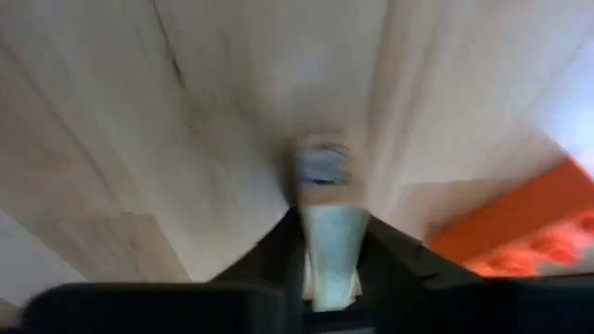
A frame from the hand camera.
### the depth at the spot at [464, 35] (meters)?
approx. 0.071 meters

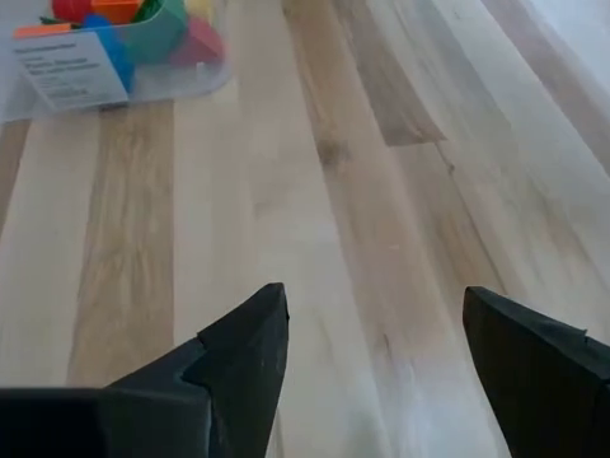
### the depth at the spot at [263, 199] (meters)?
approx. 0.242 meters

